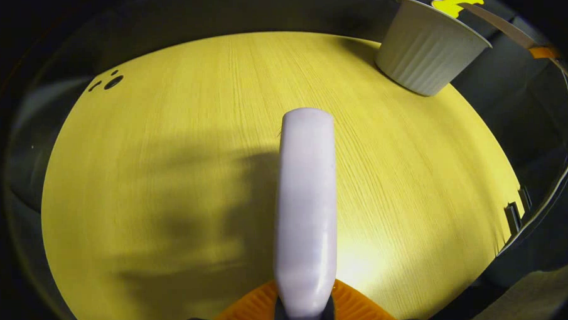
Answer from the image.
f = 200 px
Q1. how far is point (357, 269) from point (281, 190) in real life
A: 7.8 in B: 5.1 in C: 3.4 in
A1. B: 5.1 in

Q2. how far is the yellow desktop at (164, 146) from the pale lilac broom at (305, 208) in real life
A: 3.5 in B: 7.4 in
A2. B: 7.4 in

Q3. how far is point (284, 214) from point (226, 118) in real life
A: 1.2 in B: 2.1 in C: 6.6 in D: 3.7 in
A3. C: 6.6 in

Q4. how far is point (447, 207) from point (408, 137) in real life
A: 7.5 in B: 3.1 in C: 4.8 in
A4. C: 4.8 in

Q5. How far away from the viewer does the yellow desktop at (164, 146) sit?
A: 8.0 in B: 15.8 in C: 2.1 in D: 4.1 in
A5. A: 8.0 in

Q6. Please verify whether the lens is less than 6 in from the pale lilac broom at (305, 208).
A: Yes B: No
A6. A: Yes

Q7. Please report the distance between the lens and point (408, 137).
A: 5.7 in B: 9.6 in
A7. B: 9.6 in

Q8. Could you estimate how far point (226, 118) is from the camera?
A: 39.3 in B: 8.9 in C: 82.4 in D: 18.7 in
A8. B: 8.9 in

